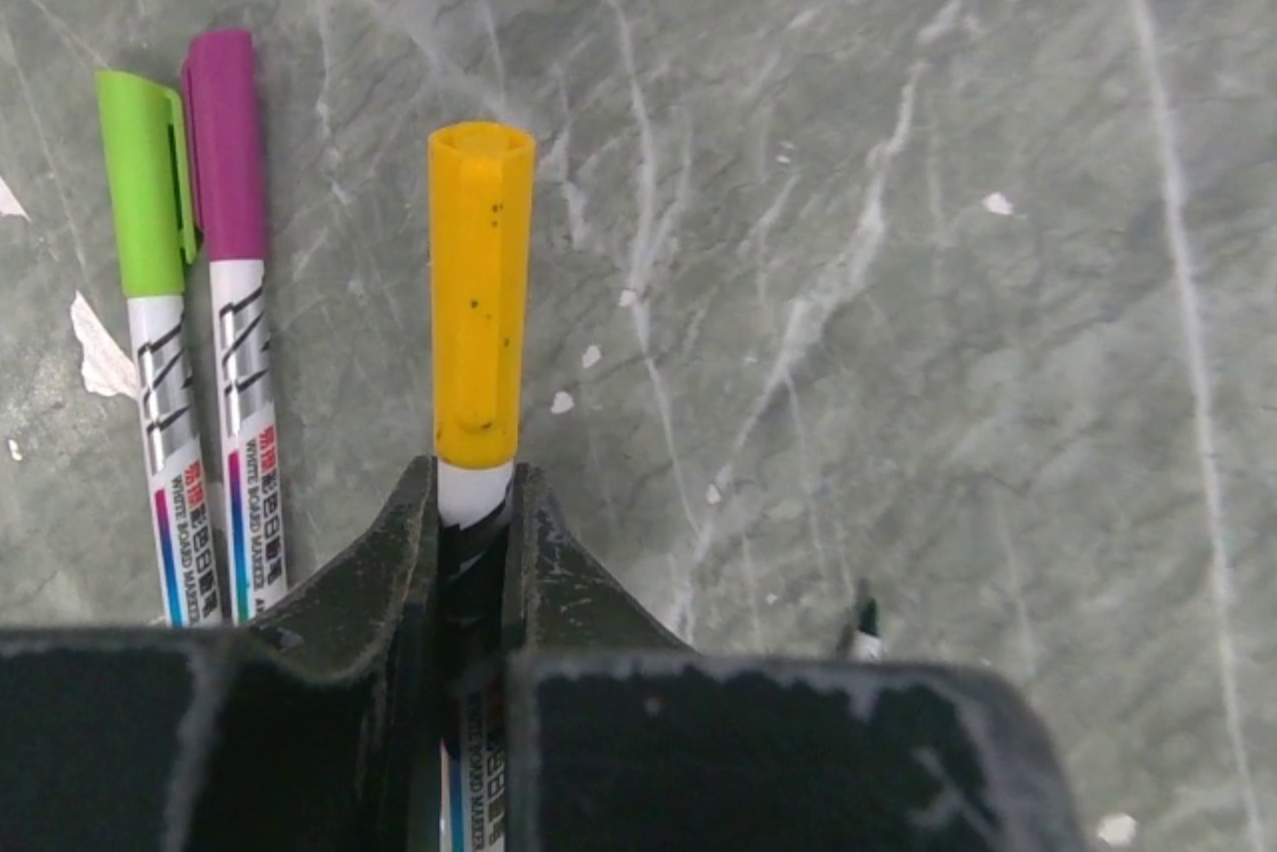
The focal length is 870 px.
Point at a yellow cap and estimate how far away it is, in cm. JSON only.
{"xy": [478, 151], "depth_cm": 9.2}
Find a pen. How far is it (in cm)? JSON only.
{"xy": [144, 133], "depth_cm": 15.8}
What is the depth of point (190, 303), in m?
0.168
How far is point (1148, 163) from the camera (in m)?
0.166
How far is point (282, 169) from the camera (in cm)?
16.9
